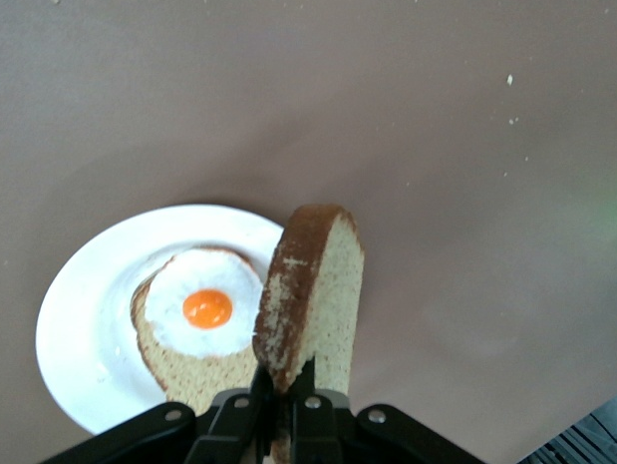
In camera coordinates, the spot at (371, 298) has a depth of 37.3 cm.
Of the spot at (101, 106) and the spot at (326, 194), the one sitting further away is the spot at (326, 194).
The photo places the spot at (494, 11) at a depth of 31.3 cm.
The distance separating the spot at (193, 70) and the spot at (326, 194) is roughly 13.7 cm.
